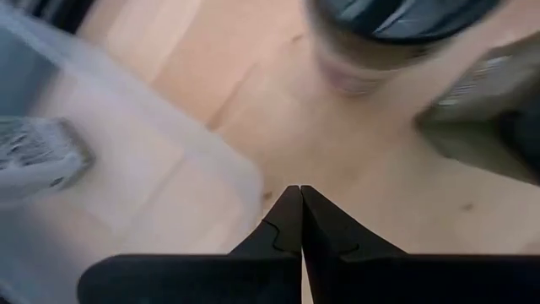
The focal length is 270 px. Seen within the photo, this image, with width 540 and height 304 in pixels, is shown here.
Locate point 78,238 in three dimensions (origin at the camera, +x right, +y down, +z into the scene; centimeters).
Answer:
(-14.9, 6.4, 20.8)

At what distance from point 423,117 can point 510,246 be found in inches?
3.49

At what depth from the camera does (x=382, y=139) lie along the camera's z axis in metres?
0.160

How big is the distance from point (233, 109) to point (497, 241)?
0.174 metres

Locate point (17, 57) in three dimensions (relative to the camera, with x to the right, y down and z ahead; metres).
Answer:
(-0.174, -0.066, 0.185)

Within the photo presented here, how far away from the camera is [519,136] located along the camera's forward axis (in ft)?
0.253

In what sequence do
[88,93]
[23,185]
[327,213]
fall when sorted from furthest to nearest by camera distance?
[88,93] → [23,185] → [327,213]

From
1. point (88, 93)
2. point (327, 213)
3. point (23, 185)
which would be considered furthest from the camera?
point (88, 93)

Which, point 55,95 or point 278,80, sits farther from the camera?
point 55,95

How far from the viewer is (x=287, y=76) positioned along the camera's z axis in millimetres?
165

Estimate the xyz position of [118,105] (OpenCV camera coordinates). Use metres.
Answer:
(-0.107, -0.034, 0.189)

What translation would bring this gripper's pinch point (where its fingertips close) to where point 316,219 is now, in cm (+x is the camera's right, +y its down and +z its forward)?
(0.2, -0.1, -3.3)

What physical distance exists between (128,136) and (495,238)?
239 mm

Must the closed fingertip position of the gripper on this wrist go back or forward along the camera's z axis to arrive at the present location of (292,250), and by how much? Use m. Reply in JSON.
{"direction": "back", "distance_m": 0.049}

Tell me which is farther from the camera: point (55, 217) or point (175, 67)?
point (55, 217)

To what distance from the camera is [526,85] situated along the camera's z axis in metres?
0.080

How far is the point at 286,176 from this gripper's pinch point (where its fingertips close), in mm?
64

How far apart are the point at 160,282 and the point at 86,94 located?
0.204 metres

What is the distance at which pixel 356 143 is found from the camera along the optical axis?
163 millimetres

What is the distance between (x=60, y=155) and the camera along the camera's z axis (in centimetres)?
19.0

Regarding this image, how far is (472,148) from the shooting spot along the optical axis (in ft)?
0.343

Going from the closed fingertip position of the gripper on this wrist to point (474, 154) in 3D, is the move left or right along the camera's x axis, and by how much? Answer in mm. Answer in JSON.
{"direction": "right", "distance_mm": 70}

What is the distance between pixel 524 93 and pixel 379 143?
0.083 metres

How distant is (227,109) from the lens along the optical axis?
17.5cm

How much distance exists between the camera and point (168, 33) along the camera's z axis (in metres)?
0.175

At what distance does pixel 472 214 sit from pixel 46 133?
0.278m

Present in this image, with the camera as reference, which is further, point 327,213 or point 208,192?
point 208,192
